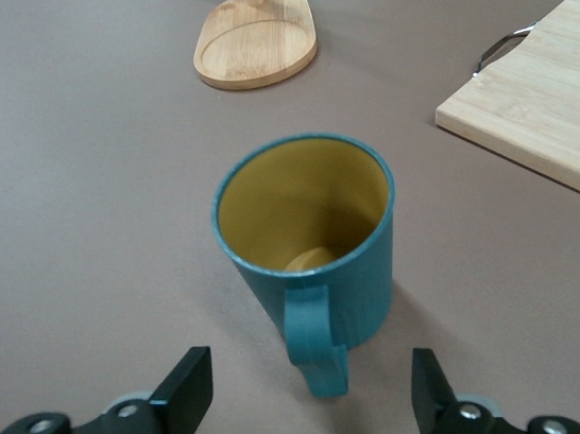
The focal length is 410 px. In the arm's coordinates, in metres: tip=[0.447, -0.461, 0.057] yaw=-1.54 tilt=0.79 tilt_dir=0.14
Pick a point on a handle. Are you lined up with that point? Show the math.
Handle: at (318, 346)
Spot straight below the gripper: (332, 420)
Gap right in the image ≈ 0.005 m, ignoring height (the point only appears left of the landing spot because of the viewpoint)
Gap up in the image ≈ 0.008 m
Image right, in the arm's axes = (cos(yaw), sin(yaw)) = (cos(-1.54), sin(-1.54)) = (0.031, -1.000)
Image up, in the arm's axes = (-sin(yaw), cos(yaw)) = (1.000, 0.031)
Move = gap right × image right + gap up × image up = 0.005 × (0.031, -1.000) + 0.008 × (1.000, 0.031) = (0.008, -0.005) m
Goal = tip + move = (0.447, -0.461) + (0.008, -0.005) = (0.455, -0.466) m
Distance to move = √(0.008² + (-0.005)²) = 0.009 m
Lined up (within 0.02 m)? 0.009 < 0.02, so yes
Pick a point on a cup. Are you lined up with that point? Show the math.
Cup: at (307, 243)
Spot straight below the gripper: (332, 420)
Gap right in the image ≈ -0.014 m
Gap up in the image ≈ 0.107 m
Image right, in the arm's axes = (cos(yaw), sin(yaw)) = (cos(-1.54), sin(-1.54)) = (0.031, -1.000)
Image up, in the arm's axes = (-sin(yaw), cos(yaw)) = (1.000, 0.031)
Move = gap right × image right + gap up × image up = -0.014 × (0.031, -1.000) + 0.107 × (1.000, 0.031) = (0.107, 0.017) m
Goal = tip + move = (0.447, -0.461) + (0.107, 0.017) = (0.554, -0.444) m
Distance to move = √(0.107² + 0.017²) = 0.108 m
Lined up (within 0.02 m)? 0.108 ≥ 0.02, so no
